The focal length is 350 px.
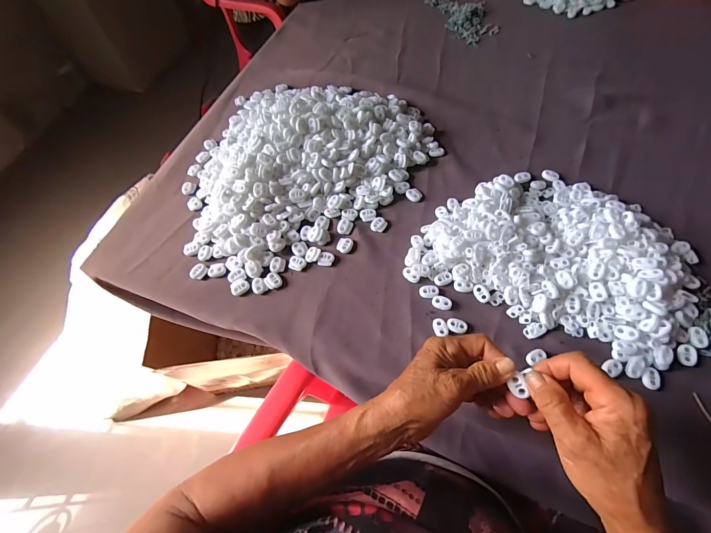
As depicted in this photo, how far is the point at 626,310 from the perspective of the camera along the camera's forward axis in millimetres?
377

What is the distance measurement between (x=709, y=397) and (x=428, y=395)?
305 millimetres

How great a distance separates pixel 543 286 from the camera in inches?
15.59

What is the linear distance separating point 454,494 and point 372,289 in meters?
0.22

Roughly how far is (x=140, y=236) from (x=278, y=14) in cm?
71.4

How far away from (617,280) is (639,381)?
10.8 centimetres

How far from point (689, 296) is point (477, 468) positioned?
0.986 ft

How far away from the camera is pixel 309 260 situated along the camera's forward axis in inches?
17.47

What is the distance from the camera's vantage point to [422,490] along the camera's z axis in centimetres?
31.1

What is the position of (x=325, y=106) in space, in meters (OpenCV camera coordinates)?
(-0.045, -0.235, 0.508)

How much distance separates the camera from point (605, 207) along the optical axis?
43.0cm

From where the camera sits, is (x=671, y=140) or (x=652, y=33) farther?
(x=652, y=33)

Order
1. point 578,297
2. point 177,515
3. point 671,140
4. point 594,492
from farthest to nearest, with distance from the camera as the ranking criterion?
point 671,140 > point 578,297 > point 177,515 > point 594,492

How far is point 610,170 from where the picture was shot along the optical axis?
0.49 m

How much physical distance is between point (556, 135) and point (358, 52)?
1.275 ft

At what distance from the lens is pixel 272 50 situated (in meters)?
0.70

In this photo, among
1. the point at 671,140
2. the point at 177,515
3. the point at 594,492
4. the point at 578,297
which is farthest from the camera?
the point at 671,140

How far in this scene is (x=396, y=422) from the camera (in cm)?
26.9

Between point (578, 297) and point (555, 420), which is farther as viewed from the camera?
point (578, 297)

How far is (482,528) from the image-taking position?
0.30 metres

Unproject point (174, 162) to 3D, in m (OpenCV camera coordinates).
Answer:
(-0.282, -0.162, 0.538)

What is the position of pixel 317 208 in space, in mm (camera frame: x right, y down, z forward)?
(-52, -80, 475)

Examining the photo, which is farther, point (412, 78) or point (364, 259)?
point (412, 78)
